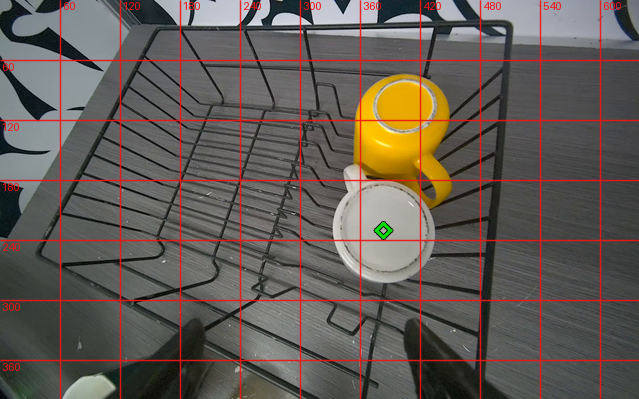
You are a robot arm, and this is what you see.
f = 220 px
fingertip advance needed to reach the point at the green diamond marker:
9.2 centimeters
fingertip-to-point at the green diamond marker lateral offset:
Right by 6.7 centimeters
